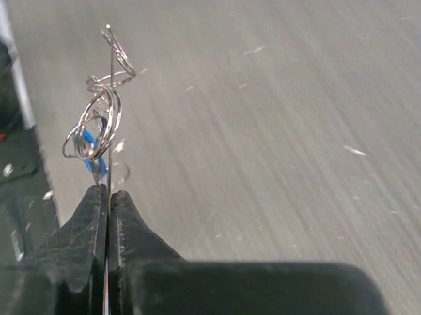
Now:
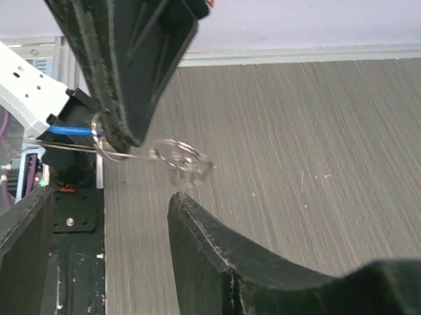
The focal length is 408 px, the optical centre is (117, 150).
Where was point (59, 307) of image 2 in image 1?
[20, 256]
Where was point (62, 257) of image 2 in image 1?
[10, 206]
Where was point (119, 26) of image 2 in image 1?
moved
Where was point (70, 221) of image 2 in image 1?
[9, 168]
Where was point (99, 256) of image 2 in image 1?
[47, 195]
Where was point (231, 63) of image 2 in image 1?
out of view
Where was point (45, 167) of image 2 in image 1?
out of view
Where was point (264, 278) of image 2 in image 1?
on the gripper
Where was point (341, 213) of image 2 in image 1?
[279, 82]
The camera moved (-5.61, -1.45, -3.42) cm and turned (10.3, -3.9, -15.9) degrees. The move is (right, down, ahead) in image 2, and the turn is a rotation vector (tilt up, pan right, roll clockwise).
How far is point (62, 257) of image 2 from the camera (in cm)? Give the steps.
In image 1: (10, 206)
Lens distortion: small
Corrected for the turn = (10, 206) rotated by (-10.3, 3.9, 15.9) degrees = (14, 252)
Disparity in x = 14 - 62 = -48 px
Pixels from centre = 14 - 117 = -103 px
Depth = (focal length * move right - pixels from centre * move ahead) / disparity = (408 * (-5.61) - (-103) * (-3.42)) / (-48) = (-2288.88 - 352.26) / (-48) = -2641.14 / (-48) = 55.0 cm
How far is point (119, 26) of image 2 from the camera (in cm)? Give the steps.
In image 1: it moved, so can't triangulate
Depth by eye ~ 17.5 cm
